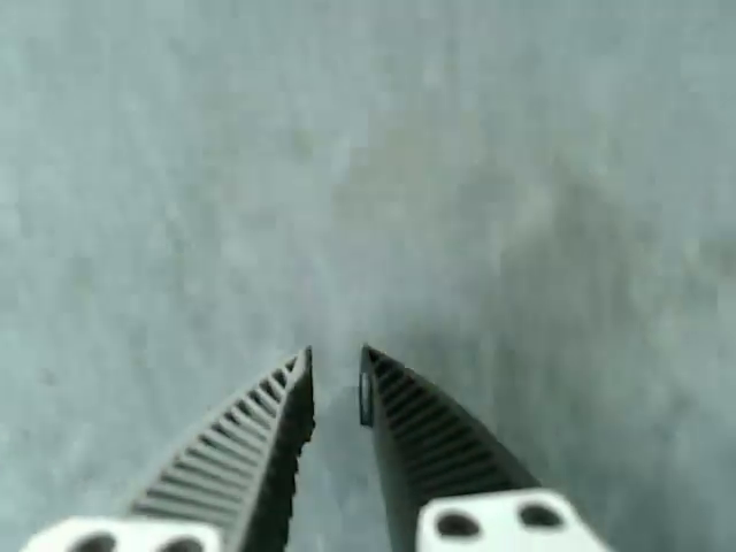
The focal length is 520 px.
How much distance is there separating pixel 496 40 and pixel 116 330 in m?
0.15

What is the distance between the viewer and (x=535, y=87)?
0.559 feet

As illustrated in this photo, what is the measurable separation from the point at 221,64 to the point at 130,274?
76 millimetres

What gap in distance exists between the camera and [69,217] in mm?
167

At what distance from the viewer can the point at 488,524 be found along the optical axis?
0.07 m

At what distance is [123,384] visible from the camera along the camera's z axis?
15.4 centimetres

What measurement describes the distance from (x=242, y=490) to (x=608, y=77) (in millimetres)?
165

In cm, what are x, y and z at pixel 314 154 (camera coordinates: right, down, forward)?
(-1.4, -3.8, 16.9)

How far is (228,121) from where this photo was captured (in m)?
0.17

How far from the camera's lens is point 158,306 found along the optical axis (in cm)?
15.9

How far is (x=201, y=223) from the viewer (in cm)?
16.5

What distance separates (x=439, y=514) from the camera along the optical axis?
0.07m

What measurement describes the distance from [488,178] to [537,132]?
2.2cm

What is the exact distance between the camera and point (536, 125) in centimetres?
16.8

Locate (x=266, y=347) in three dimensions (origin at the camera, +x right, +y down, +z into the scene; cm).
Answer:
(-2.7, 2.2, 15.5)

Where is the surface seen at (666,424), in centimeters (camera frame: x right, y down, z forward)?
(8.6, 4.3, 14.6)

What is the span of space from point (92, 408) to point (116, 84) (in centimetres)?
10.5

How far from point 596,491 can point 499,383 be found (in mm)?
37
